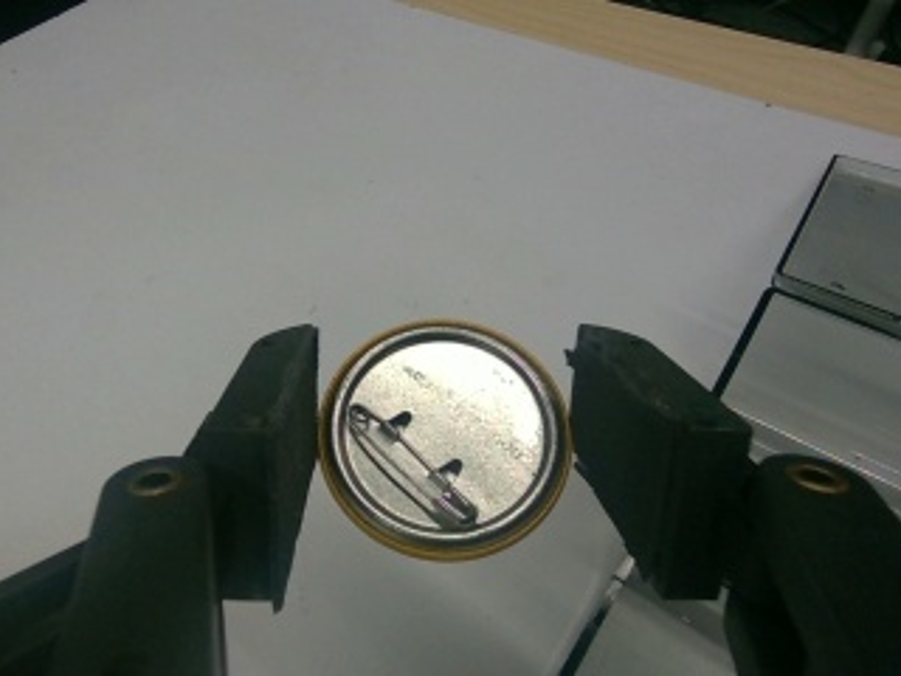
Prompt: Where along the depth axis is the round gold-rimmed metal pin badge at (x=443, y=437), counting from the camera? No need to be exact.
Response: roughly 9 cm

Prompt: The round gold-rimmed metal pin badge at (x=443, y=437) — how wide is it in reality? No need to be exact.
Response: roughly 3 cm

